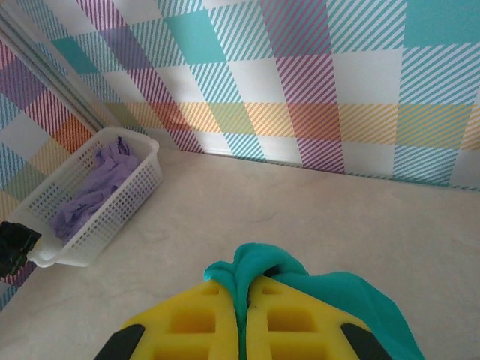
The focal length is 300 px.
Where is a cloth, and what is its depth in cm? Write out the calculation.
Pixel: (115, 163)
Edges: (53, 229), (128, 147)
Apparent size = √((128 − 53)² + (229 − 147)²) = 111 px
Real size ≈ 28.6 cm
Depth = focal length × real size / apparent size = 300 × 28.6 / 111 = 77.3 cm
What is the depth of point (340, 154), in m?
0.560
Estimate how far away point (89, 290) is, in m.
0.624
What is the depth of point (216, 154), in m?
0.744
